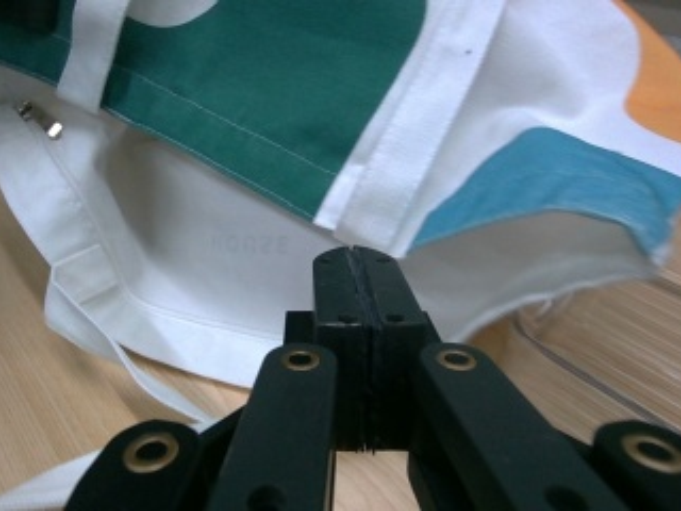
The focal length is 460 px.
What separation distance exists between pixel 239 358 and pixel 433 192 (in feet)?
0.405

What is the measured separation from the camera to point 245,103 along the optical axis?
8.30 inches

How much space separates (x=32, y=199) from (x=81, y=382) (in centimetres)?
9.7

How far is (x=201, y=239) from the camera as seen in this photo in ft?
0.858

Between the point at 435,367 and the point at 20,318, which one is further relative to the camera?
the point at 20,318

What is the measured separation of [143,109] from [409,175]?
0.131 metres

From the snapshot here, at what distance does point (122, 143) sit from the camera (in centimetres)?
24.9

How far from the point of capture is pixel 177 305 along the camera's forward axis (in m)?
0.255

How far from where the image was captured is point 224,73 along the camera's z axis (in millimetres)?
213

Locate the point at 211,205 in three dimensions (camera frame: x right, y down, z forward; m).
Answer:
(-0.073, -0.028, 0.258)

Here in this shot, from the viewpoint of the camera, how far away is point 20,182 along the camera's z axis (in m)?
0.228

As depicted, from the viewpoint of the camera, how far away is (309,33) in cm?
21.0

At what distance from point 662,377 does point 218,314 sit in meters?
0.221

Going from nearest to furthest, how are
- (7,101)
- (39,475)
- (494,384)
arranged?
(494,384)
(39,475)
(7,101)

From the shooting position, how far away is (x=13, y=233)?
0.307m

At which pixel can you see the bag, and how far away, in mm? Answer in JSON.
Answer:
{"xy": [267, 96], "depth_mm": 210}

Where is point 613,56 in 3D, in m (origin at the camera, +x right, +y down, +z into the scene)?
(0.117, -0.086, 0.205)

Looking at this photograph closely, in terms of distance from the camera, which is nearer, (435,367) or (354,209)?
(435,367)
